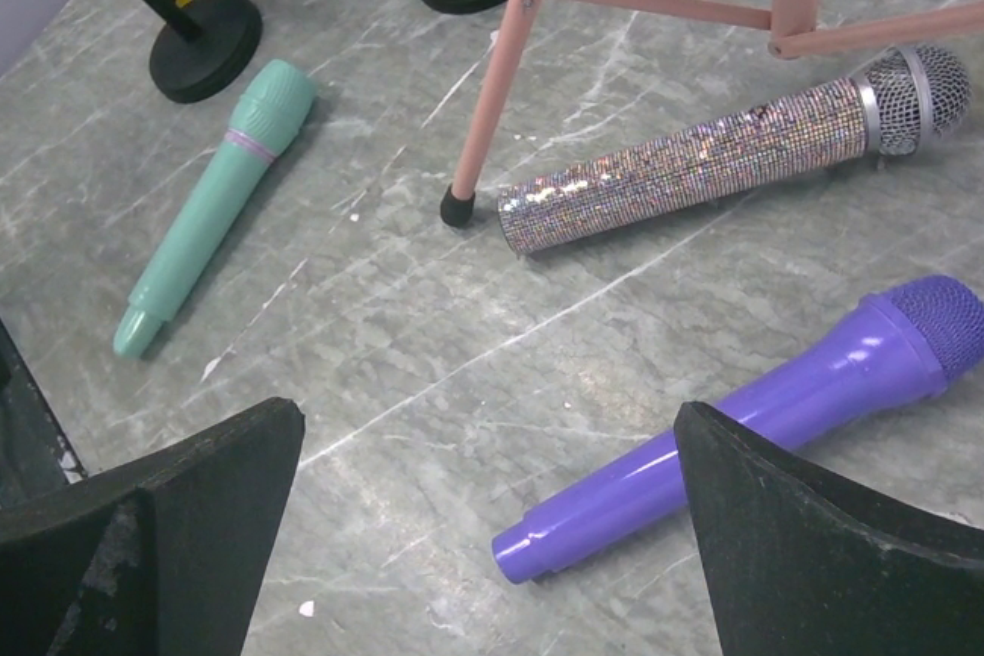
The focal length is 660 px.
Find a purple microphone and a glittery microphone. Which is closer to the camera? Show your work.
Purple microphone: at (913, 337), depth ≈ 25.9 cm
Glittery microphone: at (890, 108), depth ≈ 29.8 cm
Compare the depths: 25.9 < 29.8
Closer to the camera: purple microphone
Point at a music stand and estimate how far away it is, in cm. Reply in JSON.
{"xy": [922, 29], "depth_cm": 24.9}
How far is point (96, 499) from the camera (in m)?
0.09
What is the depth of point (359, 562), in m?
0.36
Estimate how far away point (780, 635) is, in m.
0.09
